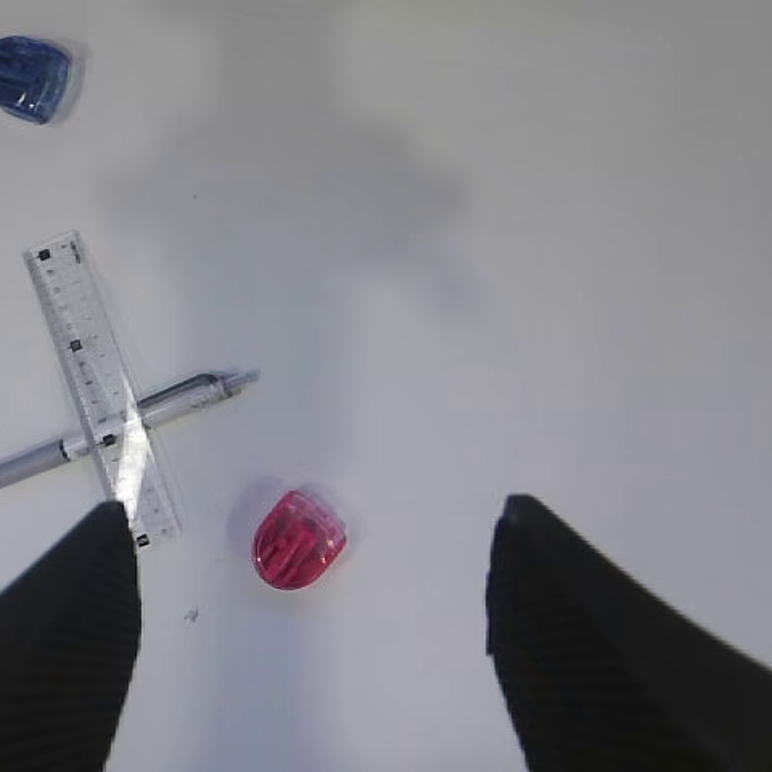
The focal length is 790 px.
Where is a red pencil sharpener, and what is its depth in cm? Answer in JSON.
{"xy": [298, 539], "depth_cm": 36.5}
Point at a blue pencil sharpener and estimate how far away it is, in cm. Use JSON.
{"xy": [24, 78], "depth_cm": 38.7}
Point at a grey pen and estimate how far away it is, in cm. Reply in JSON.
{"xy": [176, 401], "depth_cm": 37.9}
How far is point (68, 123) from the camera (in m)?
0.400
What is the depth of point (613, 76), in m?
0.381
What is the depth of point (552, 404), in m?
0.373
